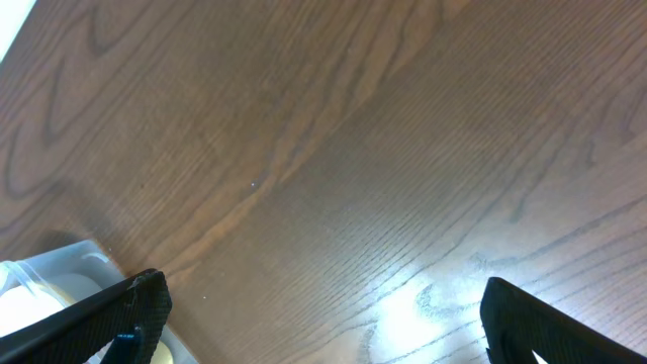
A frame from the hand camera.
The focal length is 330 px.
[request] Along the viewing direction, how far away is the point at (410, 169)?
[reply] 316 millimeters
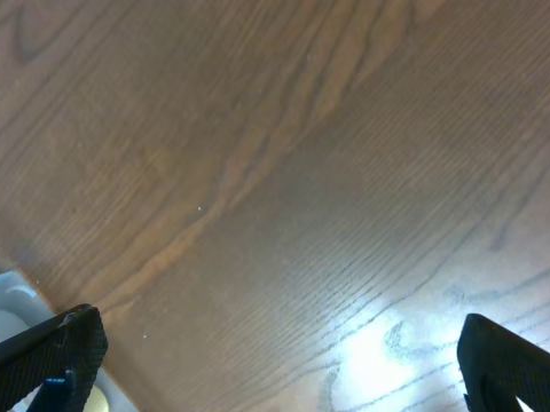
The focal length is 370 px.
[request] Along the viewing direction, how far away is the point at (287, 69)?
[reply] 313 millimeters
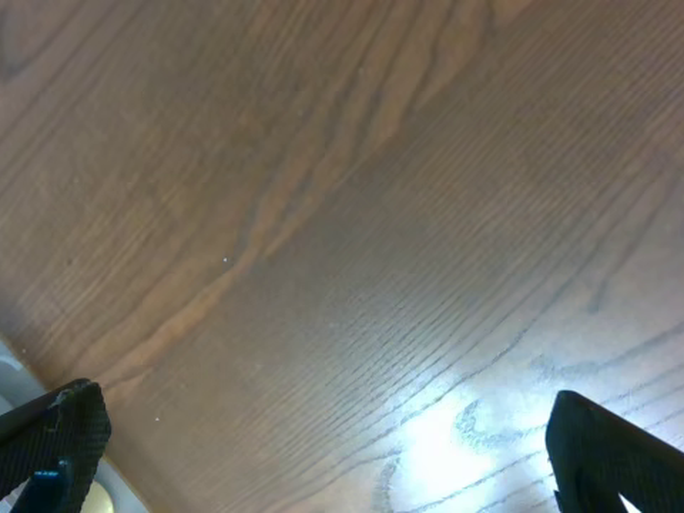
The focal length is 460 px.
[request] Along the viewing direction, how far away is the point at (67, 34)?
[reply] 339 millimeters
